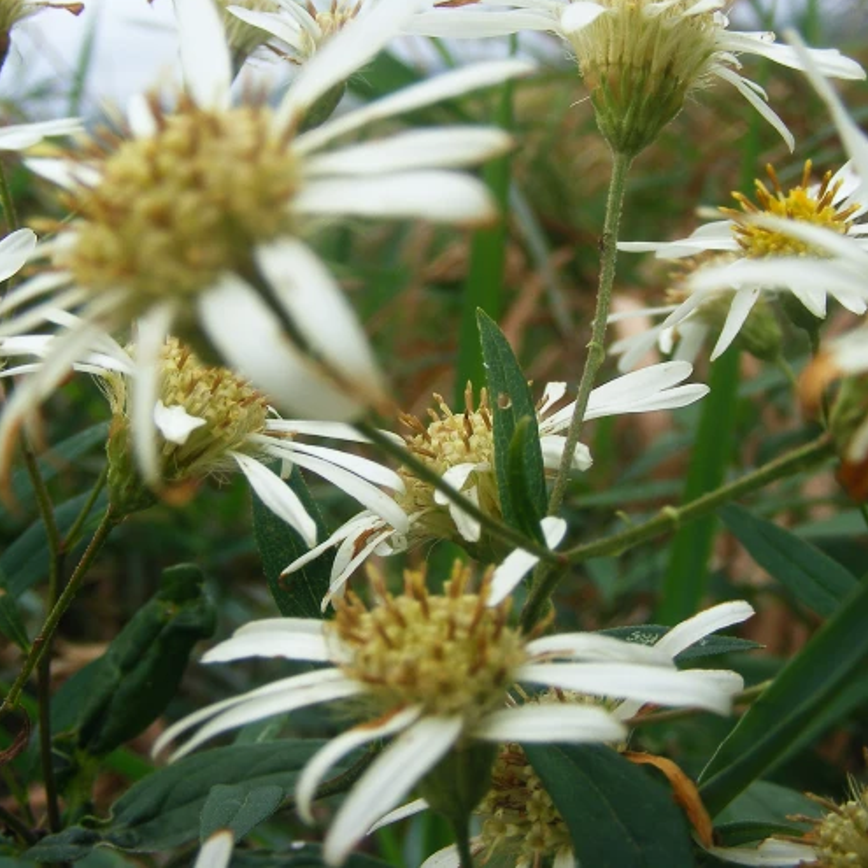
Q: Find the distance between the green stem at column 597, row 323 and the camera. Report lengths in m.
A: Roughly 0.089 m
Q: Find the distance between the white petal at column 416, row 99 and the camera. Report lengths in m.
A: Roughly 0.070 m
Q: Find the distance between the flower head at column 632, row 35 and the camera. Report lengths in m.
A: Roughly 0.094 m
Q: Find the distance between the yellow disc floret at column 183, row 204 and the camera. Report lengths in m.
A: Roughly 0.067 m
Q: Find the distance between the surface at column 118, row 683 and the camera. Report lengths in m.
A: Roughly 0.097 m
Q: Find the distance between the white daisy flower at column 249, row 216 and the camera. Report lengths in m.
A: Roughly 0.067 m
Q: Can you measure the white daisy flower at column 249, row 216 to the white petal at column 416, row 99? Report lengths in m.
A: Roughly 0.009 m
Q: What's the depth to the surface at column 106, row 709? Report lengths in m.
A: Roughly 0.098 m
